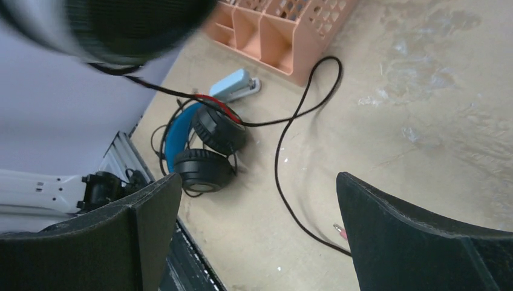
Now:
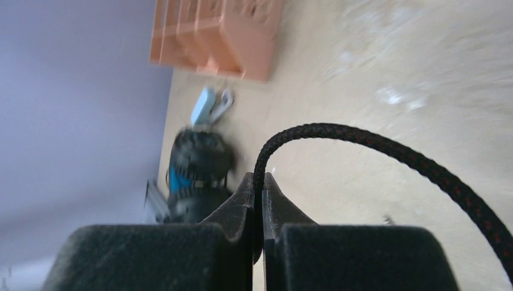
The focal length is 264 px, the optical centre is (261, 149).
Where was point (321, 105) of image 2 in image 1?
[349, 122]
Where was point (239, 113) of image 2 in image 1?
[262, 102]
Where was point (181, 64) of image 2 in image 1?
[212, 37]
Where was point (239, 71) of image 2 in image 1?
[278, 68]
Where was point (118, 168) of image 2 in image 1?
[96, 108]
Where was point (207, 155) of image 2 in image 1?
[230, 128]
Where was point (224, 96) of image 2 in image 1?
[252, 83]
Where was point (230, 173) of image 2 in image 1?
[237, 151]
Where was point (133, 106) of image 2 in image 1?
hidden
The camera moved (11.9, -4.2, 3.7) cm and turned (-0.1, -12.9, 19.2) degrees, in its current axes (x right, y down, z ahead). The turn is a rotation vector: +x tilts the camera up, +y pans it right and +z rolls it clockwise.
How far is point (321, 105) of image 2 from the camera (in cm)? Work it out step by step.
Same point in image 1: (349, 122)
Lens distortion: small
Without the rotation = (349, 122) rotated by (0.1, 12.9, -19.2) degrees = (404, 78)
Shift in x = 404 - 321 = 83 px
Pixels from centre = 404 - 261 = 143 px
Depth = (focal length × move right - pixels from centre × move ahead) / shift = (264 × 11.9 - 143 × 3.7) / 83 = (3141.6 - 529.1) / 83 = 2612.5 / 83 = 31.5 cm
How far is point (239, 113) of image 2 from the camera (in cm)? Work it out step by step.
Same point in image 1: (262, 102)
Lens distortion: small
Without the rotation = (262, 102) rotated by (0.1, 12.9, -19.2) degrees = (305, 93)
Shift in x = 305 - 239 = 66 px
Pixels from centre = 305 - 261 = 44 px
Depth = (focal length × move right - pixels from centre × move ahead) / shift = (264 × 11.9 - 44 × 3.7) / 66 = (3141.6 - 162.8) / 66 = 2978.8 / 66 = 45.1 cm
